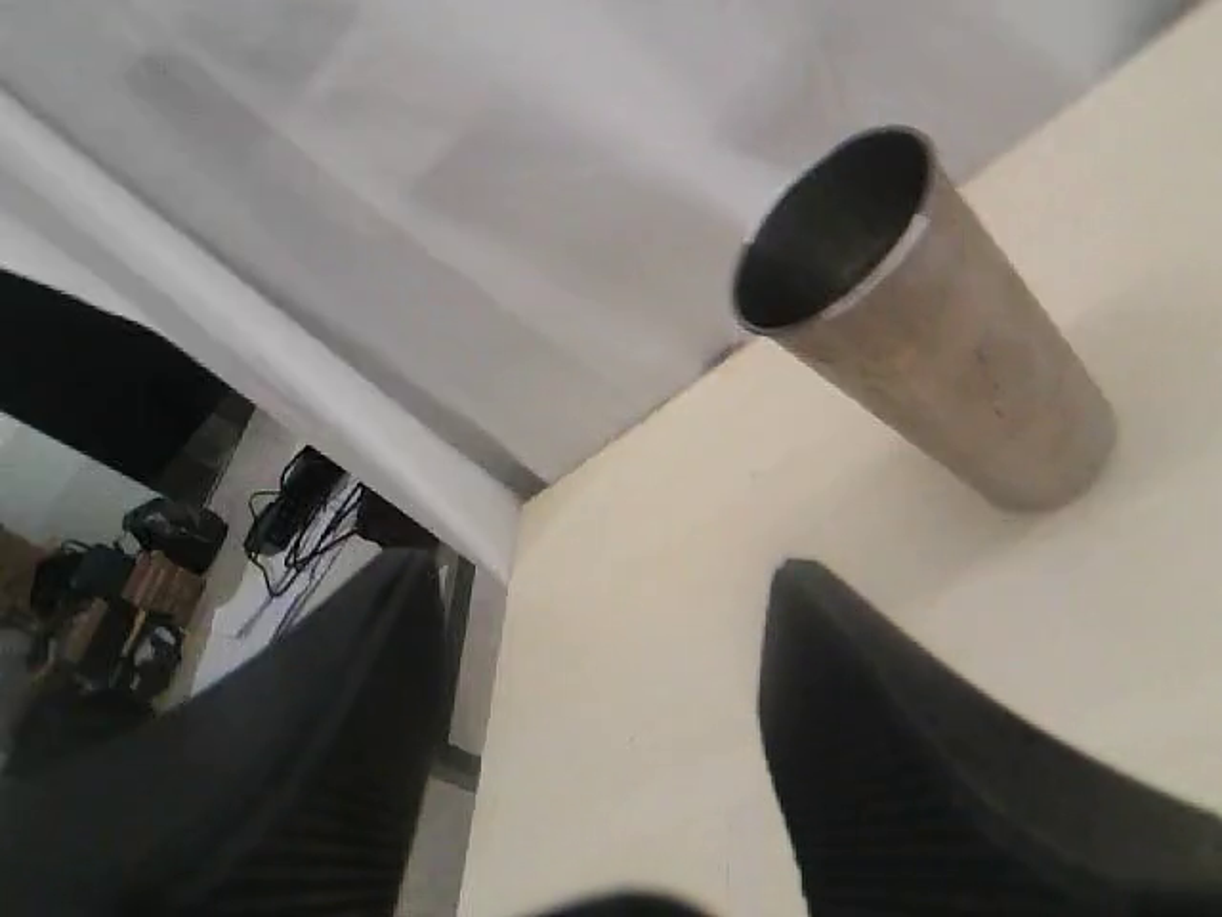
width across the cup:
3 in.
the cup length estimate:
6 in.
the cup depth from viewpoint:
12 in.
